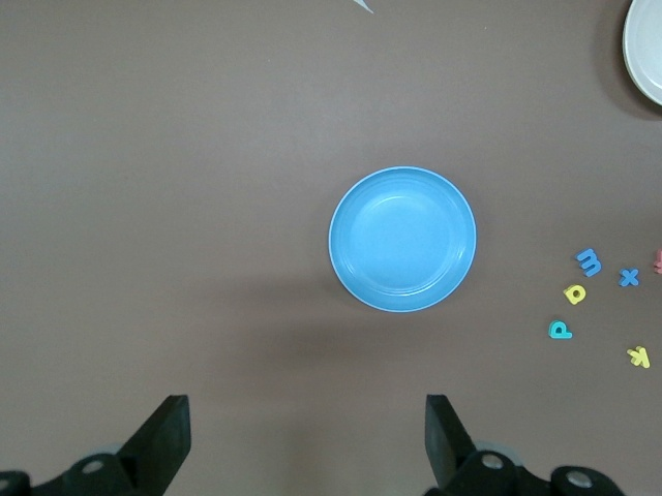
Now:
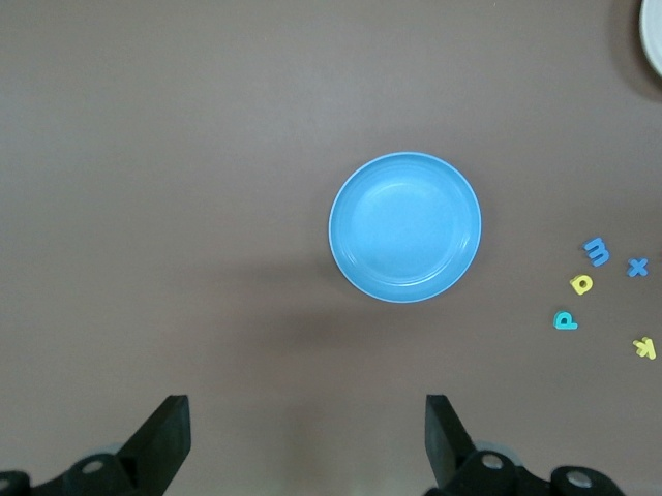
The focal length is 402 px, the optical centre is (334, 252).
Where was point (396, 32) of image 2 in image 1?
[393, 53]
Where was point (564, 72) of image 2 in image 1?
[553, 91]
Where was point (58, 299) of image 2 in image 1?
[65, 309]
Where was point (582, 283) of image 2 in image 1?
[576, 293]
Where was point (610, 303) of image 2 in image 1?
[604, 312]
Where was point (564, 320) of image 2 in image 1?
[558, 330]
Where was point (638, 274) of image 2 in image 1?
[630, 284]
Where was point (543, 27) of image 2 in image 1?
[532, 48]
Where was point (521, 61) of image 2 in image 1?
[512, 80]
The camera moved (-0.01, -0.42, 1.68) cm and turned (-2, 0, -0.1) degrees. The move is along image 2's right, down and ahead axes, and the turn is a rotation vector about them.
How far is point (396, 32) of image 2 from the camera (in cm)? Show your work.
Match in image 1: (393, 53)
Lens distortion: small
Corrected for the turn = (393, 53) rotated by (2, 0, 0.1) degrees = (394, 35)
Shift in y = 35 − 32 = 3 px, too small to triangulate
Depth by eye ≈ 49.3 cm
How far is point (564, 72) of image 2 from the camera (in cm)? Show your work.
Match in image 1: (553, 91)
Lens distortion: small
Corrected for the turn = (553, 91) rotated by (2, 0, 0.1) degrees = (557, 75)
Shift in x = 557 − 564 = -7 px, too small to triangulate
Depth by eye ≈ 50.1 cm
